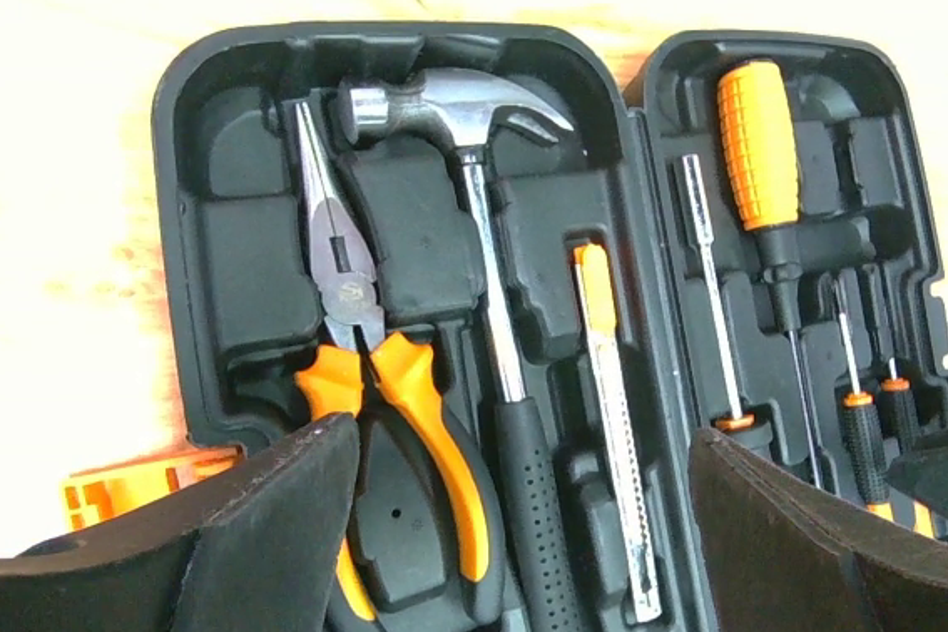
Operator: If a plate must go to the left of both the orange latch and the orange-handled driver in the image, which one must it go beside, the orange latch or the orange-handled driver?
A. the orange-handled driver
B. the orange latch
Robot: B. the orange latch
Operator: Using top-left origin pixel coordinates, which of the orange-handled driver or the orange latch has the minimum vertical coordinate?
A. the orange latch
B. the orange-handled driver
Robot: B. the orange-handled driver
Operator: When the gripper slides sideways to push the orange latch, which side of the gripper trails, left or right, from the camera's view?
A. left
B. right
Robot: B. right
